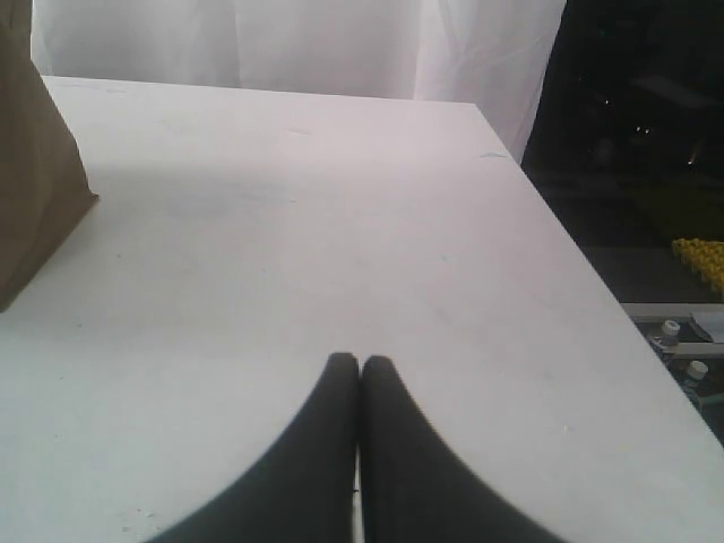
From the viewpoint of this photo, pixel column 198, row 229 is 45 centimetres away.
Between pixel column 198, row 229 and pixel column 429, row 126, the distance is 33 centimetres.
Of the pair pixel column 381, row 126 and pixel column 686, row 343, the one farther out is pixel column 686, row 343.
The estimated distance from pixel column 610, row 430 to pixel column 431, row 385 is 10 centimetres.
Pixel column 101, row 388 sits 31 centimetres from the camera.
